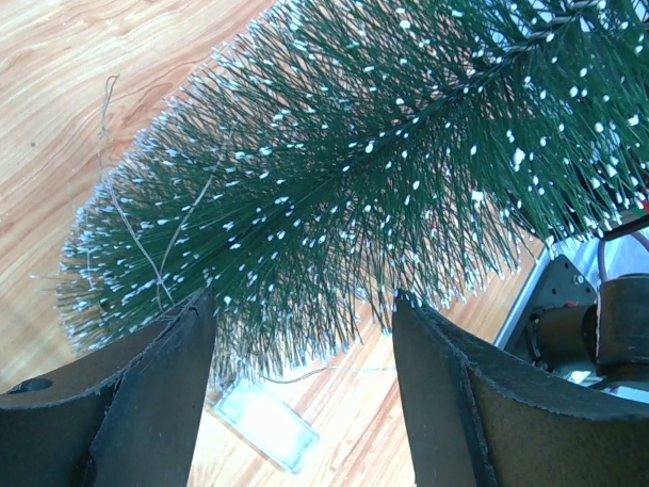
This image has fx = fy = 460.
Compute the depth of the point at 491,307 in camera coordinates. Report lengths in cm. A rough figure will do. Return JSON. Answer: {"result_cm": 47}
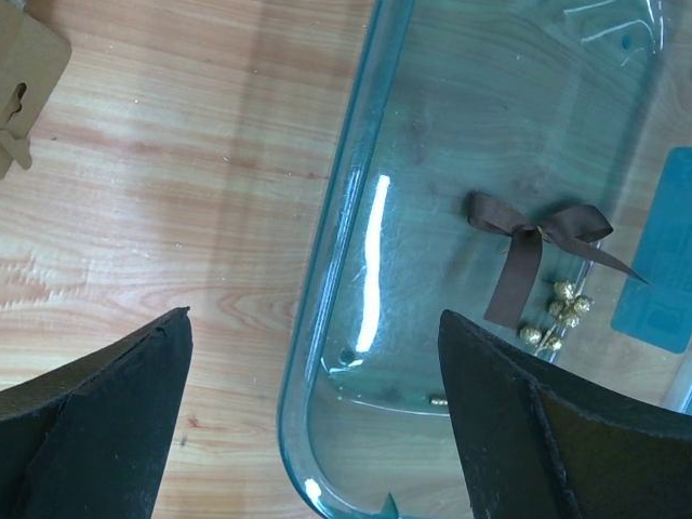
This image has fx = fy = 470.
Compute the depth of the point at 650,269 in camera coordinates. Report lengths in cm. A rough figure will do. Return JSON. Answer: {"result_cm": 31}
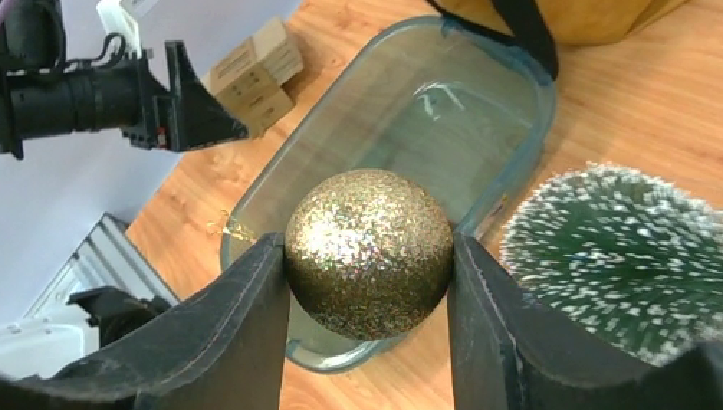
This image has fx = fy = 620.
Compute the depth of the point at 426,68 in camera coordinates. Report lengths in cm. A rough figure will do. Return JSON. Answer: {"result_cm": 71}
